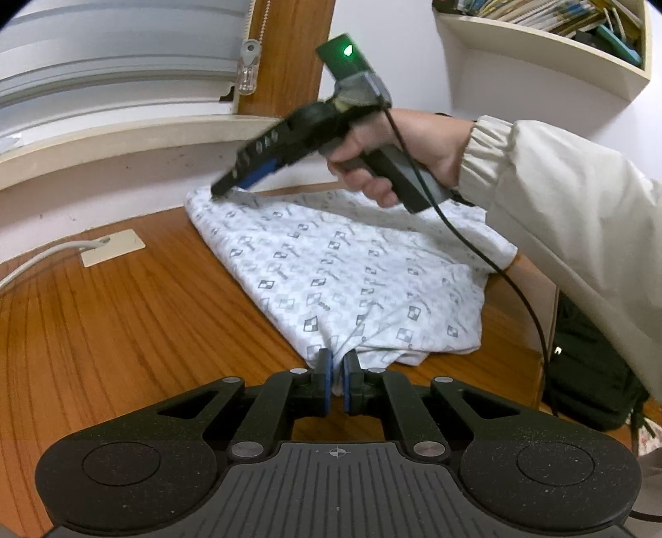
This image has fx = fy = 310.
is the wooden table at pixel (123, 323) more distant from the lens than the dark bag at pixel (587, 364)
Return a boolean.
False
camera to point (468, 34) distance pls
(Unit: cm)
56.7 cm.
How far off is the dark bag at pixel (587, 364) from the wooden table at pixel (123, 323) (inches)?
30.8 in.
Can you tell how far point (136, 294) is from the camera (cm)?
19.9 cm.
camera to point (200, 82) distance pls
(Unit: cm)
35.3 cm.
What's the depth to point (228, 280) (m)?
0.235 m.
